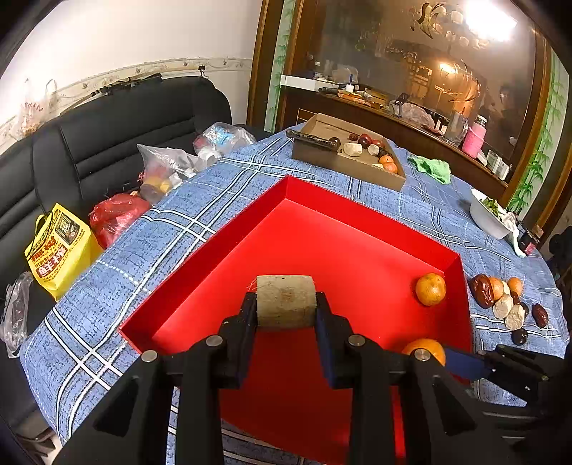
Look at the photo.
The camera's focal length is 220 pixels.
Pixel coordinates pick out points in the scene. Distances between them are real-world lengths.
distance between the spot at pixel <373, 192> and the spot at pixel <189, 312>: 30.5 cm
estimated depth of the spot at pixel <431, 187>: 42.2 cm
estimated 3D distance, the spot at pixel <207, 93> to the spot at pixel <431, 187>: 109.2 cm
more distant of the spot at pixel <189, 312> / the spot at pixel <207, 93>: the spot at pixel <207, 93>
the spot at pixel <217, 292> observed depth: 16.6 cm
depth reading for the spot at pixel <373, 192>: 32.5 cm
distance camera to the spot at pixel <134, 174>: 71.2 cm
